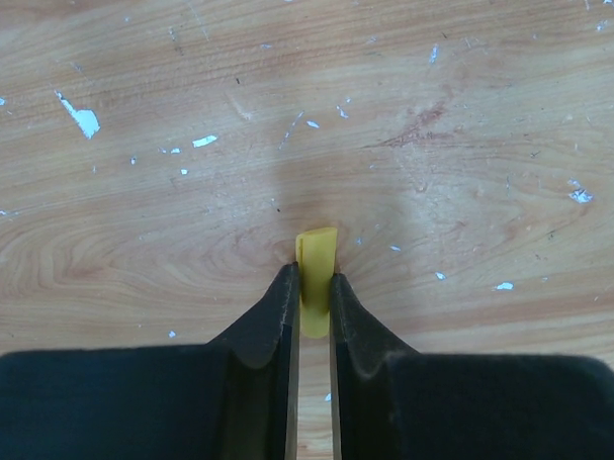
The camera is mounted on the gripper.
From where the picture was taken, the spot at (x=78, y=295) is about 0.157 m away.
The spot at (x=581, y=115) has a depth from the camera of 0.132 m.
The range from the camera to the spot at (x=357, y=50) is 0.128 m.
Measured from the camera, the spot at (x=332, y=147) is 0.138 m away.
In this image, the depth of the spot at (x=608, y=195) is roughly 0.140 m.
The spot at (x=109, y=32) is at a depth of 0.129 m.
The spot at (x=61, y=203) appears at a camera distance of 0.146 m.
